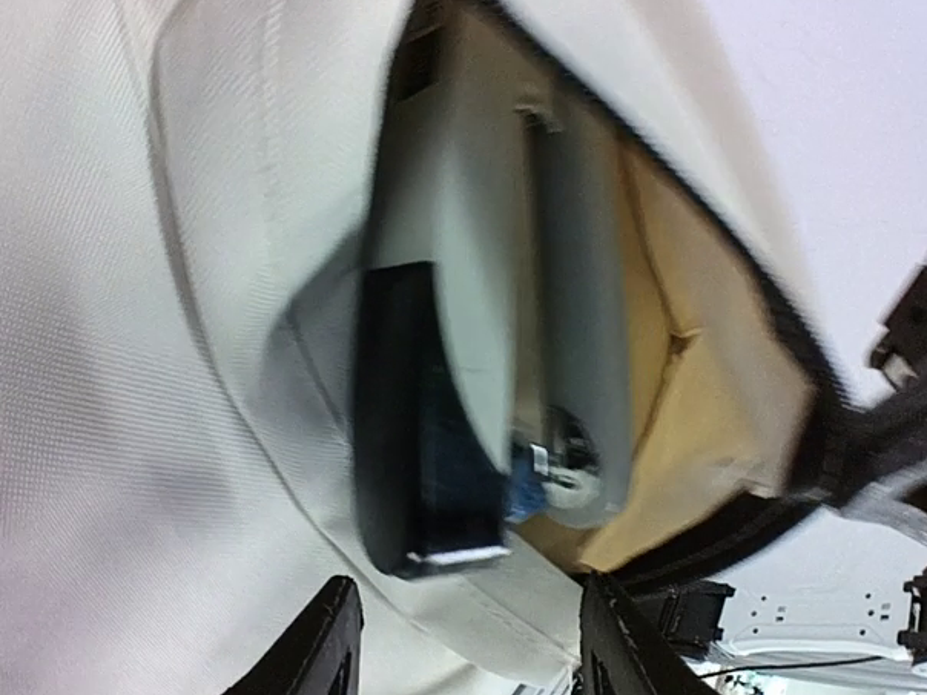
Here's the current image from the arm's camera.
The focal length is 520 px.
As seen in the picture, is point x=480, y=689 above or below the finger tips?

Point x=480, y=689 appears below the finger tips in the picture.

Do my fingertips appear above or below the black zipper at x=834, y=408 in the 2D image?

The fingertips appear below the black zipper at x=834, y=408 in the 2D image.

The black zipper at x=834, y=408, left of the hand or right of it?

Right, no doubt.

